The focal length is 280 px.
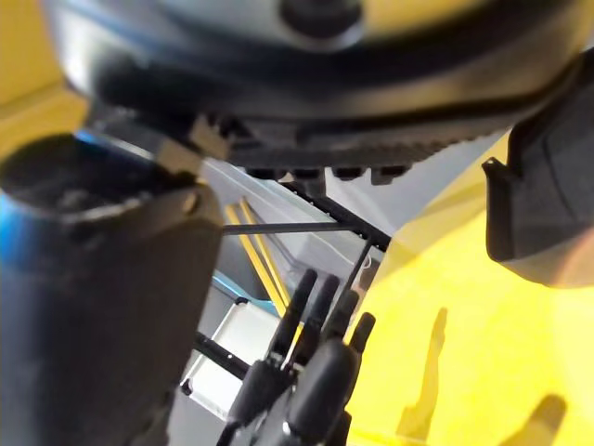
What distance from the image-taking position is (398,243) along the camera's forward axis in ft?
1.948

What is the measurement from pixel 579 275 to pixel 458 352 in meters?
0.109

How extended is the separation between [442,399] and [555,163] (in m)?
0.223

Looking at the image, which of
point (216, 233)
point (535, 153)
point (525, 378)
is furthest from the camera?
point (535, 153)

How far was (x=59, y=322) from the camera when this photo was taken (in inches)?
1.66

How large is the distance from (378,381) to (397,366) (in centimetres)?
3.7

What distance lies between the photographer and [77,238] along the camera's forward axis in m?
0.042

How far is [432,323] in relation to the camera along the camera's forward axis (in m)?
0.299

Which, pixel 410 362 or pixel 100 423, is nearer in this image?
pixel 100 423

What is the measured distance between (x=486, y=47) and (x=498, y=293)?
255mm

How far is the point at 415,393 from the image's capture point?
258 mm

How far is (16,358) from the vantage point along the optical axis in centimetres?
4.1

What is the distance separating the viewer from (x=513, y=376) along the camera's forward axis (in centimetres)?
18.3

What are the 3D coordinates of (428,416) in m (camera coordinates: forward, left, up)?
(0.228, -0.100, -0.153)

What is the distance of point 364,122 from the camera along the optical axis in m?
0.054

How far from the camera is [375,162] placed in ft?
0.233

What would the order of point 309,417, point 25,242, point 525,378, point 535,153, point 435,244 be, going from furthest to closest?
1. point 435,244
2. point 535,153
3. point 525,378
4. point 309,417
5. point 25,242

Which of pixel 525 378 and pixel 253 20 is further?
pixel 525 378

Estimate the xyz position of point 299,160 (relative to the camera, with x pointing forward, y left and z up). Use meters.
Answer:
(0.069, 0.002, 0.017)

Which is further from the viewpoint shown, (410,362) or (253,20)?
(410,362)

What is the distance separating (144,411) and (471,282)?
0.991 ft

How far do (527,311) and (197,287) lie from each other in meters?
0.239

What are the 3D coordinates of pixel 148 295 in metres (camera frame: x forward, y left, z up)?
(0.052, 0.030, -0.012)
